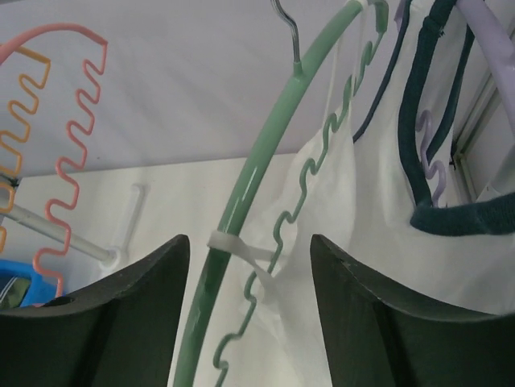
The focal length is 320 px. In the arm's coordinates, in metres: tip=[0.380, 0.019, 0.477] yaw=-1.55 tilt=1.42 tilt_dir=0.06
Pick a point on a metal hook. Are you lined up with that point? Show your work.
Metal hook: pixel (292, 26)
Going straight down, the gripper lands at: (249, 239)
Offset right in the image ≈ 0.027 m
Offset up in the image ≈ 0.393 m
Image right, in the arm's axes = (cos(yaw), sin(yaw)) = (cos(-1.55), sin(-1.55)) = (0.021, -1.000)
Image up, in the arm's axes = (-sin(yaw), cos(yaw)) = (1.000, 0.021)
Move = offset right × image right + offset up × image up = 0.027 × (0.021, -1.000) + 0.393 × (1.000, 0.021) = (0.394, -0.019) m
Target = tip + move = (0.380, 0.019) + (0.394, -0.019) = (0.774, 0.000) m
Length of the move = √(0.394² + (-0.019)²) = 0.394 m
Lined up (within 0.02 m)? 0.394 ≥ 0.02, so no
